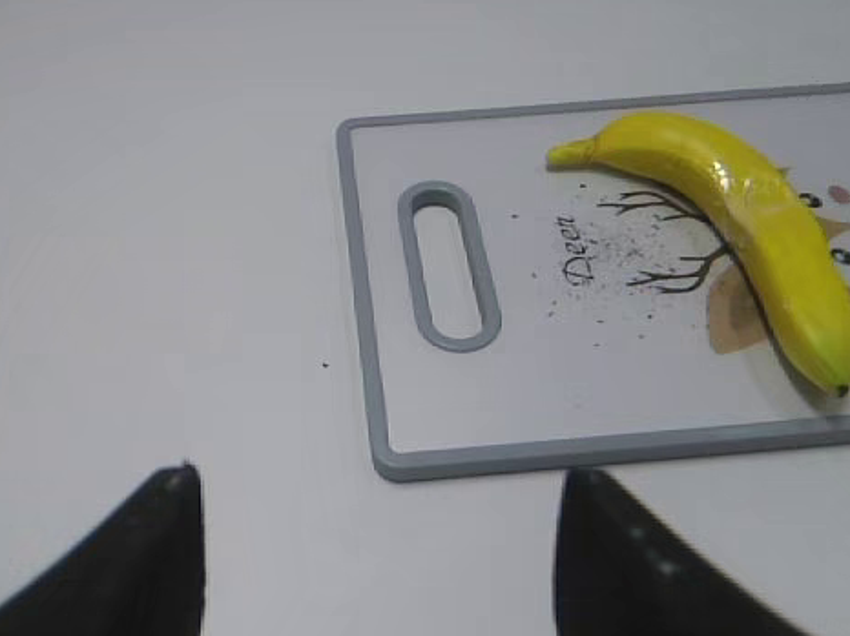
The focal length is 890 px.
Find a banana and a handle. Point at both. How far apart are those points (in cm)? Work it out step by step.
Banana: at (681, 152), depth ≈ 45.3 cm
Handle: at (422, 195), depth ≈ 47.7 cm
Offset across the image ≈ 13.0 cm
Depth offset = 47.7 - 45.3 = 2.4 cm
Total distance = √(offset across the image² + depth offset²) = √(13.0² + 2.4²) = 13.2 cm
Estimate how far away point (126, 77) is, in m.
0.548
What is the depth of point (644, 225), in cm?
46.0
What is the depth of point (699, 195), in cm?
45.4
